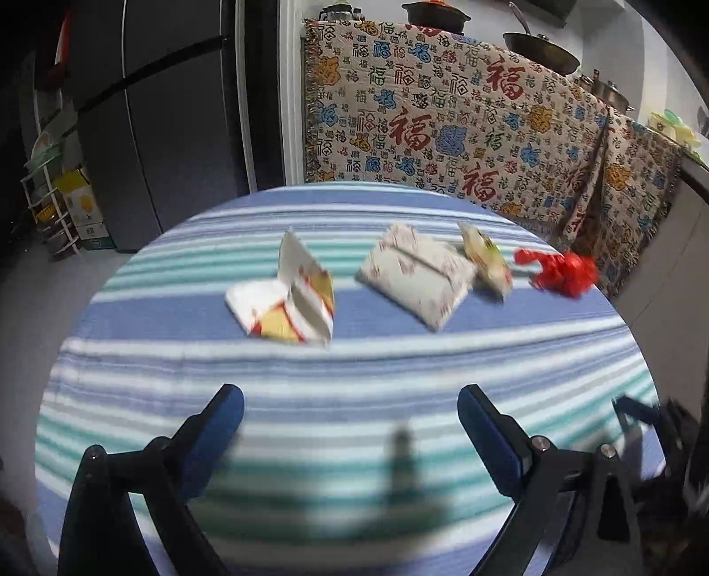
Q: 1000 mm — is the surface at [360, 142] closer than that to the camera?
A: yes
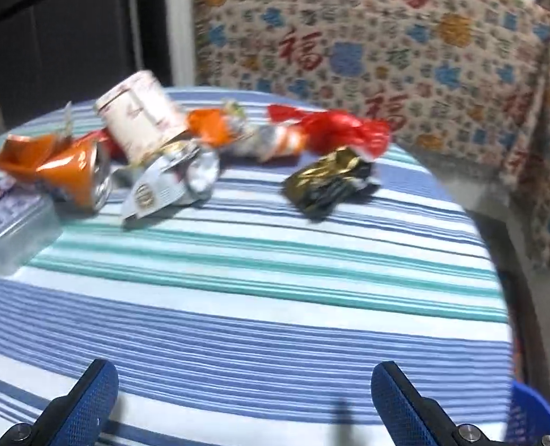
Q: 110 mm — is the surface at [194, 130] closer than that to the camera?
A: no
